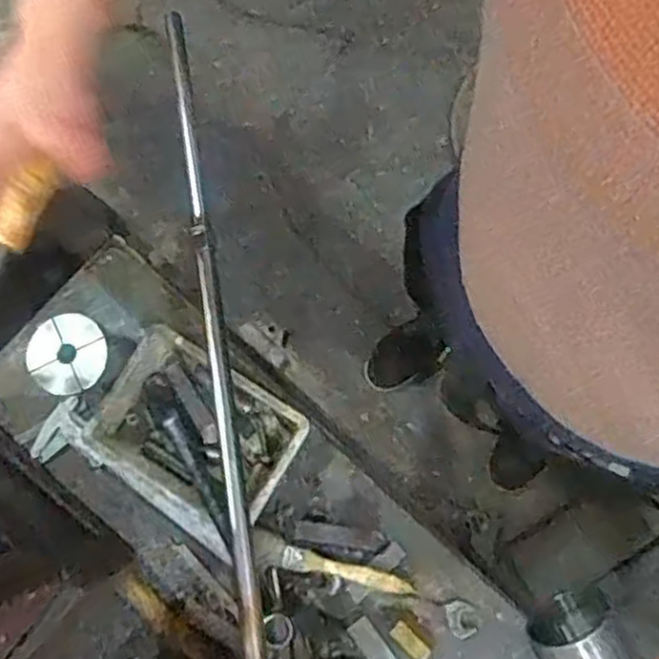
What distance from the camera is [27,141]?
41.4 centimetres

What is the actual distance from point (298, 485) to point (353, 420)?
0.72m

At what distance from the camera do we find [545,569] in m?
1.32

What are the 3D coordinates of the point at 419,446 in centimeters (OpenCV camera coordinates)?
(17.4, 22.5, 137.9)

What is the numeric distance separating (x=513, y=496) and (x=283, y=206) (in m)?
0.74

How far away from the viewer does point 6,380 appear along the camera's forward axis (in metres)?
0.69

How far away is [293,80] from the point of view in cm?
154.2

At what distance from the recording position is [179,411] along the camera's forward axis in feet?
2.21

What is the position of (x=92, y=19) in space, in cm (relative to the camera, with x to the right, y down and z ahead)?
(-13.8, -18.1, 39.9)

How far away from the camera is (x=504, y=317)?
1.246ft

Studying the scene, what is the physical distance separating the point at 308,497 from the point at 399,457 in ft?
2.40

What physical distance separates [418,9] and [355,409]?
887 millimetres

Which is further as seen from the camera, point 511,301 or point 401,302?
point 401,302

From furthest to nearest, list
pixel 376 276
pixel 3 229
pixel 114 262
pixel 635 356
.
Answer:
1. pixel 376 276
2. pixel 114 262
3. pixel 3 229
4. pixel 635 356

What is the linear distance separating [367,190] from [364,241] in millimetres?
111

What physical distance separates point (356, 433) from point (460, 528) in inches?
10.16

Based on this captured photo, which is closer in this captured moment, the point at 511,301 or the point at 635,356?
the point at 635,356

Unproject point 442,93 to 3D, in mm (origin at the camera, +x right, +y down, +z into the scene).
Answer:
(248, -514, 1495)

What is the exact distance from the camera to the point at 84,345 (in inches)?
23.31

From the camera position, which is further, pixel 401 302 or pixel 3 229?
pixel 401 302

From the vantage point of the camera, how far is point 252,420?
661 millimetres

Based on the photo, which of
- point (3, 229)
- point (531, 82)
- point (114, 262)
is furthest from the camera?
point (114, 262)

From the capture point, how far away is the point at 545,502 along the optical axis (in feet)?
4.46
